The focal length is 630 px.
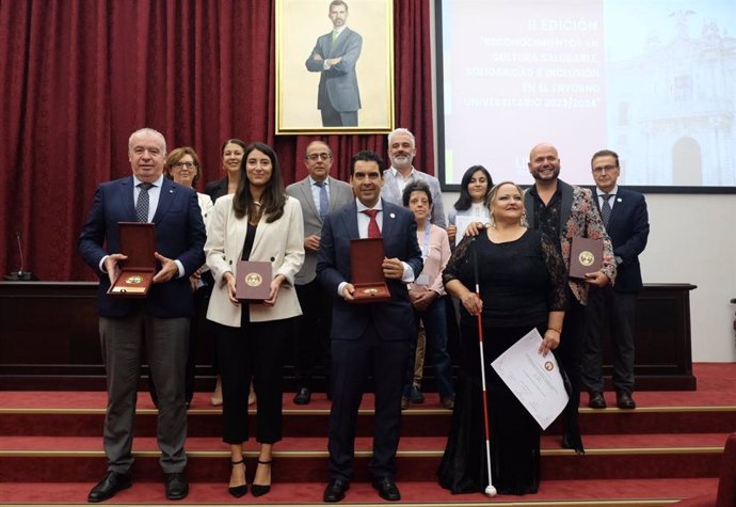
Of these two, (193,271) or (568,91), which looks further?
(568,91)

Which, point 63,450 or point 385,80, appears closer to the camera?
point 63,450

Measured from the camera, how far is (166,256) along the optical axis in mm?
2893

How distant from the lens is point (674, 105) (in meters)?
5.95

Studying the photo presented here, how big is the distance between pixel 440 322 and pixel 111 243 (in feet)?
6.08

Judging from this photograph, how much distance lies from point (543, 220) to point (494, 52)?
10.3 ft

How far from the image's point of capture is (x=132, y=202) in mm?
2896

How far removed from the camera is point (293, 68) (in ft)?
18.9

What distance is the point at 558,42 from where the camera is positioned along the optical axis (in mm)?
5891

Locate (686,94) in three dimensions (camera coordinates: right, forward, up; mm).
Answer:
(3030, 5949, 1512)

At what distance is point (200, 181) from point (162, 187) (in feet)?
9.47

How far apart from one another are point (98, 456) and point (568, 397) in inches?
92.1

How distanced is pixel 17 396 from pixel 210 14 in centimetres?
367

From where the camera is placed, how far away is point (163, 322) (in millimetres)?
2840

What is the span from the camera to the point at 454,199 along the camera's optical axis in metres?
5.89

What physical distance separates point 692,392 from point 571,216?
6.30ft

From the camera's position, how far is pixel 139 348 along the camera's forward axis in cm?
287

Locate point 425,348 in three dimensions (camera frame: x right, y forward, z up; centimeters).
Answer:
(37, 403, -61)

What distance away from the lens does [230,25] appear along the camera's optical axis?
18.9ft

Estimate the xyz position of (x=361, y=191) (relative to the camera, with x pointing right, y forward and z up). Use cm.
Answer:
(-3, 293, 29)

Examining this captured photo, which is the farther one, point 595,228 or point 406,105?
point 406,105
